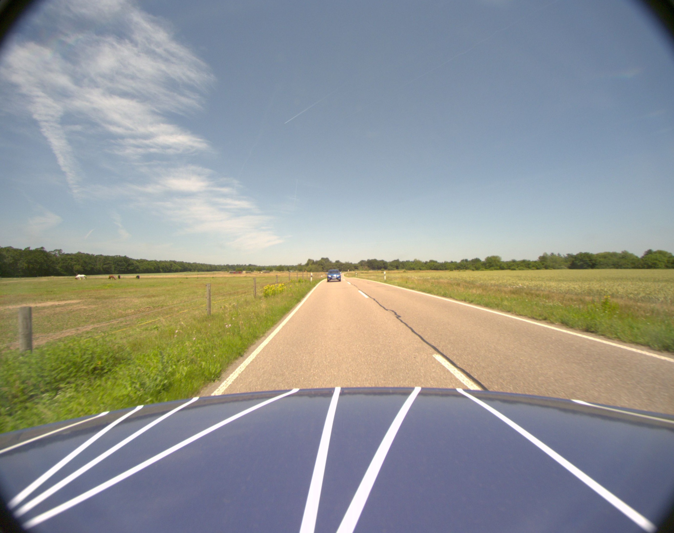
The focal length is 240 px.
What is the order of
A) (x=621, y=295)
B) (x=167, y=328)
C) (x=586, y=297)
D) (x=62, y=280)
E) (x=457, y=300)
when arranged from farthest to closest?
(x=62, y=280) > (x=586, y=297) > (x=621, y=295) > (x=457, y=300) > (x=167, y=328)

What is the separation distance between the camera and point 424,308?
900 cm

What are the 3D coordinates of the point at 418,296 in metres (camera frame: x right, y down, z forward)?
(4.31, 1.46, 12.67)

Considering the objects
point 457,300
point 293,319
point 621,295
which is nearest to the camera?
point 293,319

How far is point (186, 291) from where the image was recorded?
2342 centimetres

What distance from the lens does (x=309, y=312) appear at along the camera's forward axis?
923 centimetres

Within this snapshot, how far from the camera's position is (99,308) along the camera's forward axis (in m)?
14.8

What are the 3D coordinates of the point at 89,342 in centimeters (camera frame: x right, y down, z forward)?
(-794, 233, 756)

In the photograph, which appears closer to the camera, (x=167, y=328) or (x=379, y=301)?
(x=167, y=328)

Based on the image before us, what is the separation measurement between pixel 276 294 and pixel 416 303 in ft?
26.9

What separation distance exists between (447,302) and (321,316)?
5.65 metres

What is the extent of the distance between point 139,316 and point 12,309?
1131 cm

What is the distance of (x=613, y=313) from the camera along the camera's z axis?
7161 mm

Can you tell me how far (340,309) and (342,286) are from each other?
38.2ft

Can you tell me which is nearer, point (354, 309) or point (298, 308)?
point (354, 309)

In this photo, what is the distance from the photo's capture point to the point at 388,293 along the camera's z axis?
14346 millimetres

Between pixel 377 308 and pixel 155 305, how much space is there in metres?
14.4

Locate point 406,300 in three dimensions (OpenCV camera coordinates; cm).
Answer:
(330, 150, 1141)

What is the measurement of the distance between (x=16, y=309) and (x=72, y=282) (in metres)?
55.1

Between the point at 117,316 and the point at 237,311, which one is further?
the point at 117,316

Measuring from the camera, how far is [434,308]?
8935mm

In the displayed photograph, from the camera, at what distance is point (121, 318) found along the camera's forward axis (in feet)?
36.7

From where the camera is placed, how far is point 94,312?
43.4ft
